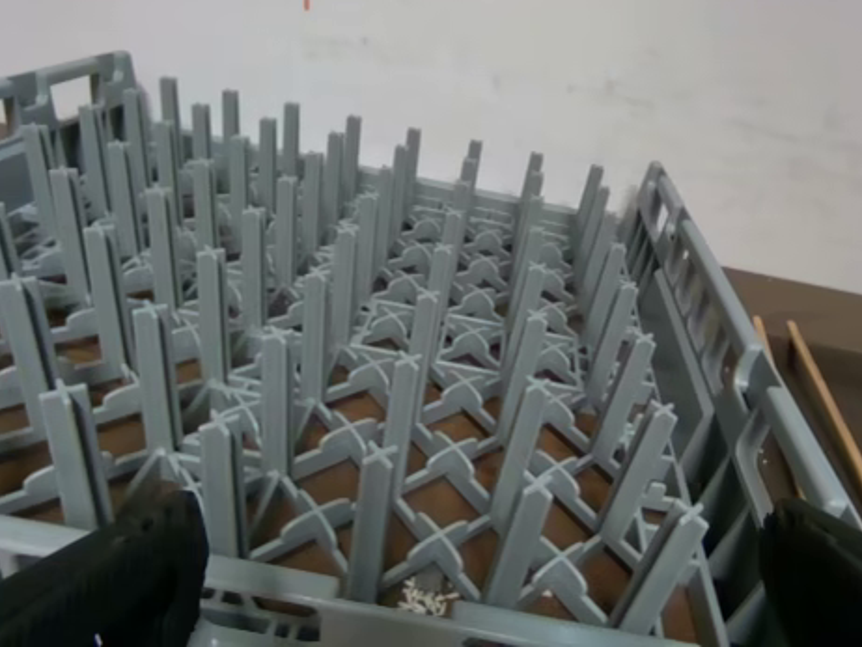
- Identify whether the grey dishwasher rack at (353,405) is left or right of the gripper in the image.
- Hmm, left.
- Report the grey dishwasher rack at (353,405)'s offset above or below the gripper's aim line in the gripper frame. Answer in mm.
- Move the gripper 124 millimeters down.
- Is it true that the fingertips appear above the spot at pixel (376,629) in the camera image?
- Yes.
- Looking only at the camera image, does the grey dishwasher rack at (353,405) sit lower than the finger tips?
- No.
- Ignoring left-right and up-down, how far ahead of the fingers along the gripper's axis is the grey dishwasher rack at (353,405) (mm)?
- Approx. 211 millimeters.
